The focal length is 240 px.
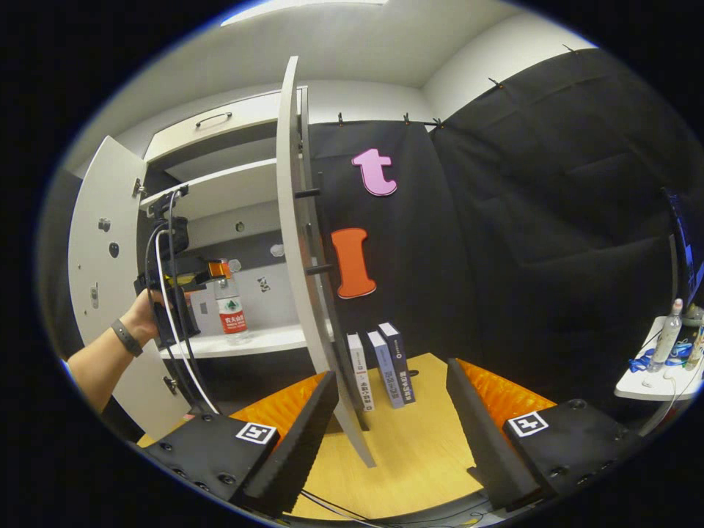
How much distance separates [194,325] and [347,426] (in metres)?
0.780

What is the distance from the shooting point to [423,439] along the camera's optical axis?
0.435m

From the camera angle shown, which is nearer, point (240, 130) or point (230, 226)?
point (240, 130)

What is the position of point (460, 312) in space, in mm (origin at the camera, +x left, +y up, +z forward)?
(-520, -268, 1018)

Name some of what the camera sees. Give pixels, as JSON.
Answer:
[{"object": "wooden counter", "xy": [419, 455]}]

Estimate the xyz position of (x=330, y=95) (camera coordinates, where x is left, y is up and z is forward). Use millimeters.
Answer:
(271, 1742, 1620)

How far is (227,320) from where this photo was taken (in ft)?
1.804

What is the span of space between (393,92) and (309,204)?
232.5 centimetres

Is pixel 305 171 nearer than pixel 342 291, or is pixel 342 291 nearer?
pixel 305 171

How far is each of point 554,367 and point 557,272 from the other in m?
0.447

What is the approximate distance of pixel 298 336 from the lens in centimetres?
51.2

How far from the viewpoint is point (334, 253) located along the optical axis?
0.995 m

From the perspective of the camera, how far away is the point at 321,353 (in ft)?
0.710

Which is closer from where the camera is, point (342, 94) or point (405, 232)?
point (405, 232)

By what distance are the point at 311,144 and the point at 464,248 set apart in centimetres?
98.1

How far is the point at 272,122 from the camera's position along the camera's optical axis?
488 mm

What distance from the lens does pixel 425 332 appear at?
1013 mm

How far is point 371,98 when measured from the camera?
174.5 centimetres
